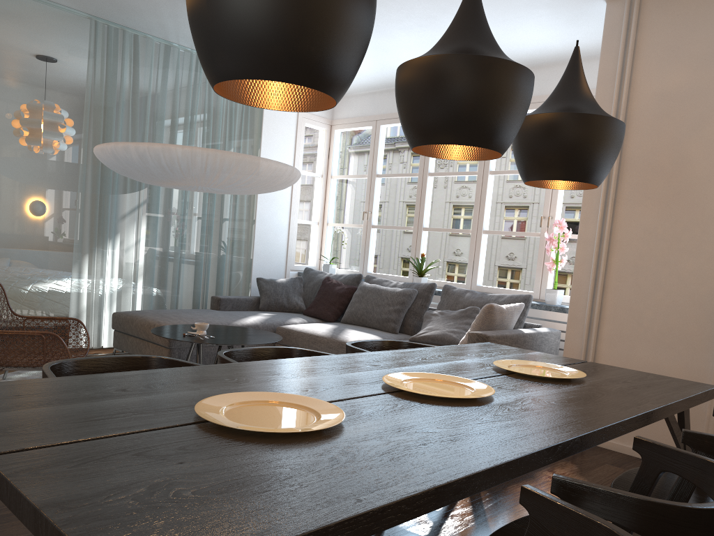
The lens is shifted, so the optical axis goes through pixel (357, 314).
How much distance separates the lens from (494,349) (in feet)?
9.82

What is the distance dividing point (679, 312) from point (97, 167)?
4504 millimetres

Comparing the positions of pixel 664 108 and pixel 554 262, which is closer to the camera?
pixel 664 108

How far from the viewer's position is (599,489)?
1216mm

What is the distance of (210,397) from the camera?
1.54 meters

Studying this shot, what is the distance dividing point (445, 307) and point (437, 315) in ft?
0.54

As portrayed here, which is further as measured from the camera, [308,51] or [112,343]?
[112,343]

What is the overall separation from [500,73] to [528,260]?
61.9 metres

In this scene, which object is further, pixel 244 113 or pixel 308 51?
pixel 244 113

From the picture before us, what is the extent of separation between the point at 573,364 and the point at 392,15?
9.81ft

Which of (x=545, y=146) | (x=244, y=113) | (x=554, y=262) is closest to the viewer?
(x=545, y=146)

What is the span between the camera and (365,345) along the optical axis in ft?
9.68

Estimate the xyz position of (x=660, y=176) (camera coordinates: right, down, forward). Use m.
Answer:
(1.80, -0.82, 3.65)

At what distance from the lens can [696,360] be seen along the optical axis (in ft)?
11.6

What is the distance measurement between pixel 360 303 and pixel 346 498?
14.7 feet

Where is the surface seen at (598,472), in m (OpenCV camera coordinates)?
(1.33, 0.87, 3.40)

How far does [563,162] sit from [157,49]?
440 cm

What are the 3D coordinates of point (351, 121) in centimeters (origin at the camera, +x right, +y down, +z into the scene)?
(-6, -209, 671)

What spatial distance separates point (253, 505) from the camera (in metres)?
0.97

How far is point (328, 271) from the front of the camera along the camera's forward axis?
6.65 m

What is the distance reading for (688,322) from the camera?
3.55 meters

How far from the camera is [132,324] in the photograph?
494 centimetres

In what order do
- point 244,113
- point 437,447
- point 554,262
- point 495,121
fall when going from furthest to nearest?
1. point 244,113
2. point 554,262
3. point 495,121
4. point 437,447
